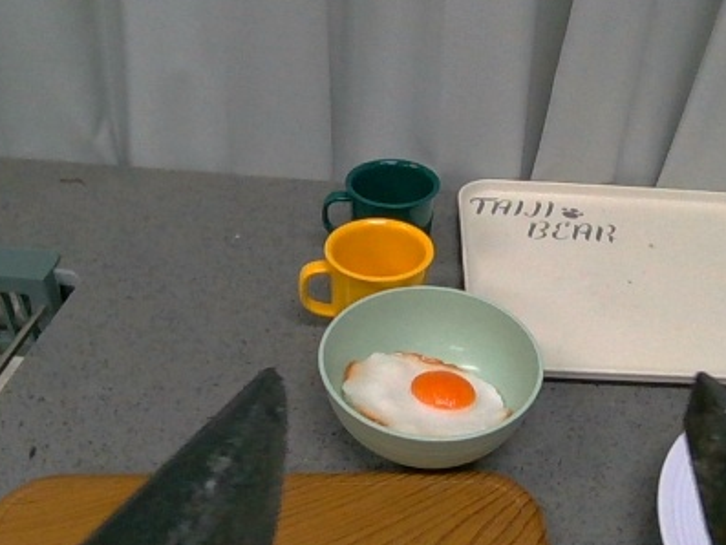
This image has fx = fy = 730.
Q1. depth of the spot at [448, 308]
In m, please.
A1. 0.487 metres

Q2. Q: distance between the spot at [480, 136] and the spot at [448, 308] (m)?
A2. 0.255 metres

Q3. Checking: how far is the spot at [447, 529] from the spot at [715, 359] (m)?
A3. 0.263 metres

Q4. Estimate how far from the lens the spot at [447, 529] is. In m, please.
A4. 0.382 metres

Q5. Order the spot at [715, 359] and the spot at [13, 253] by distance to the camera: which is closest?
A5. the spot at [715, 359]

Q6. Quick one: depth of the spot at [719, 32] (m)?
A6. 0.592 metres

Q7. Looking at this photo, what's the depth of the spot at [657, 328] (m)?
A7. 0.546 metres

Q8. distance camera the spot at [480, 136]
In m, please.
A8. 0.684 metres

